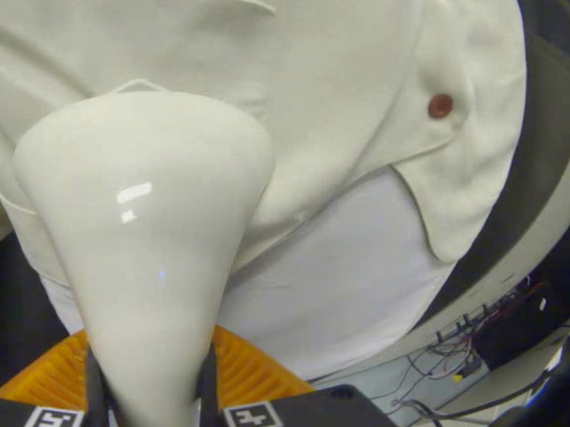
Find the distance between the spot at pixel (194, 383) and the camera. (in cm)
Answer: 9.7 cm
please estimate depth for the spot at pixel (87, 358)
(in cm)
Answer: 8.8 cm
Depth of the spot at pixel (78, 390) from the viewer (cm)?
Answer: 7.0 cm
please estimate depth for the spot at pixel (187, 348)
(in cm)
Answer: 9.5 cm
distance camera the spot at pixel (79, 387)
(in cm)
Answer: 7.1 cm
